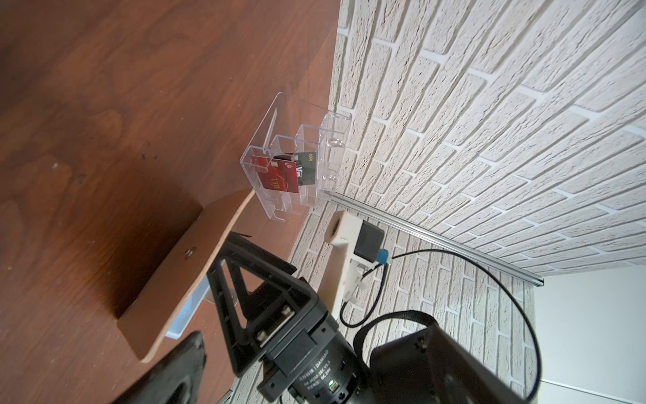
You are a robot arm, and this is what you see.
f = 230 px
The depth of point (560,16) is 32.6 cm.
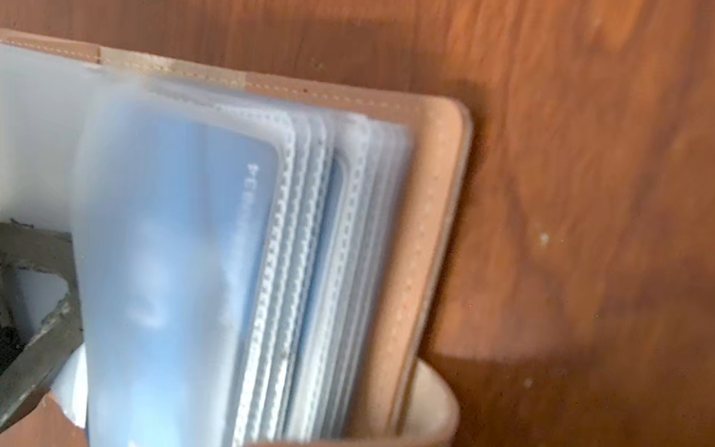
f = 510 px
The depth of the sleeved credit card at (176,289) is 9.1 cm.
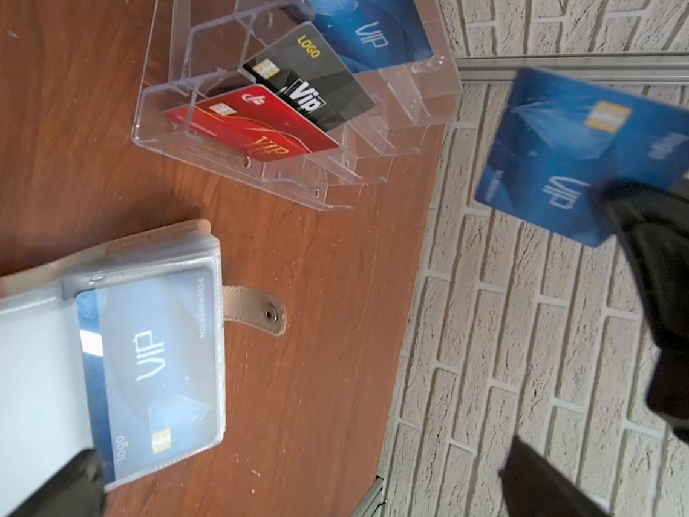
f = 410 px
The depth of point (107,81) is 15.4 cm.
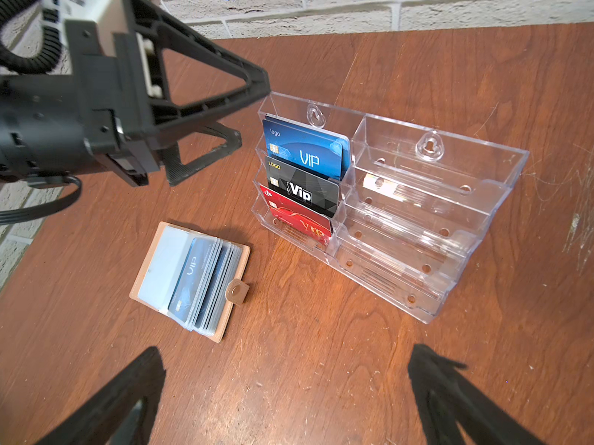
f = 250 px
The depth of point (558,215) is 21.2 cm.
